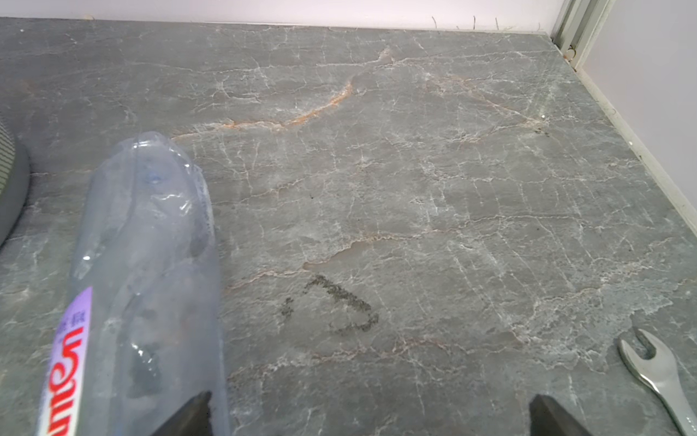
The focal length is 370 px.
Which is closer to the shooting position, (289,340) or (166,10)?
(289,340)

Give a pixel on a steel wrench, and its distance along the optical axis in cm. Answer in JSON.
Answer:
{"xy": [673, 404], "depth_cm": 16.2}

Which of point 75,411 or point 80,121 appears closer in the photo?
point 75,411

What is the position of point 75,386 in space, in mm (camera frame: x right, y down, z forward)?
(-84, 48, 118)

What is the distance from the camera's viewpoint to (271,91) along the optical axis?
1.003 ft

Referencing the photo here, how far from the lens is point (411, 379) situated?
0.17 m

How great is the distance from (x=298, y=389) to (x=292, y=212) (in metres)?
0.10

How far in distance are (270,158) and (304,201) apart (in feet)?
0.15

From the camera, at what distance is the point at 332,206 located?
0.23 m

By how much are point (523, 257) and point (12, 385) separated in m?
0.26

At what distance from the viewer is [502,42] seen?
36.9cm

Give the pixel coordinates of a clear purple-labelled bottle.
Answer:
[141,289]

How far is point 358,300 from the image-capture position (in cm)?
19.3

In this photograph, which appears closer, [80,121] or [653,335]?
[653,335]

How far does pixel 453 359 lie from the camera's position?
0.17 m

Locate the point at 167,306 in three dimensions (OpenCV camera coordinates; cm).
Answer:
(-6.6, 3.0, 13.9)

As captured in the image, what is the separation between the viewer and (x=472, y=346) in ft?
0.59

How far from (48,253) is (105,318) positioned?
0.366ft

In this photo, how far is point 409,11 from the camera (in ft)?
1.35
